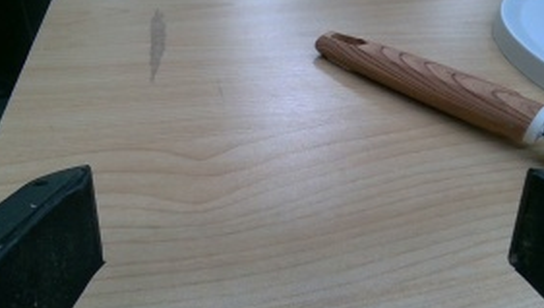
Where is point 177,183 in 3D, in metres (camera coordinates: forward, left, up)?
(0.168, 0.038, -0.012)

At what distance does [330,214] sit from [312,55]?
0.397 ft

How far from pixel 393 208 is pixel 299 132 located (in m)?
0.06

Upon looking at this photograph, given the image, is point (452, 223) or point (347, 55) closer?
point (452, 223)

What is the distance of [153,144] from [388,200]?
0.10 meters

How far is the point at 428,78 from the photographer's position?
203mm

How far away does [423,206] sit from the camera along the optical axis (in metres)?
0.16

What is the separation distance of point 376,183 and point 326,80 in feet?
0.25

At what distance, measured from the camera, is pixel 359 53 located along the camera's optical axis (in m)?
0.23

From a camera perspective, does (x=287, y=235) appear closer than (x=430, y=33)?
Yes

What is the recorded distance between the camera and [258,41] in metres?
0.26

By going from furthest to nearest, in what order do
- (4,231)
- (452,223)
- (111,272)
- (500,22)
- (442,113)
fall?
(500,22) → (442,113) → (452,223) → (111,272) → (4,231)

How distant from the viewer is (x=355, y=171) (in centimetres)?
17.6

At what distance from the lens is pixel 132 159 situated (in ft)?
0.58

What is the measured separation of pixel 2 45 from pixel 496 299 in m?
1.36

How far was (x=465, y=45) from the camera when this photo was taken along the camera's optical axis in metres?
0.26

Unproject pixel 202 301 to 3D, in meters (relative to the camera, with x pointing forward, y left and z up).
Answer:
(0.130, 0.022, -0.047)

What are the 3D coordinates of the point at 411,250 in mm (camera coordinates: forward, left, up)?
(147, -49, -34)

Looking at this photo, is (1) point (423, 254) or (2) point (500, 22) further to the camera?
(2) point (500, 22)

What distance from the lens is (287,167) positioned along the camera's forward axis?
17.7 cm

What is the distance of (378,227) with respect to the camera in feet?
0.51

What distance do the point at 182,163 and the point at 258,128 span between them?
4.0 centimetres

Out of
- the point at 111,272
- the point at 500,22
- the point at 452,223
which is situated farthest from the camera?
the point at 500,22
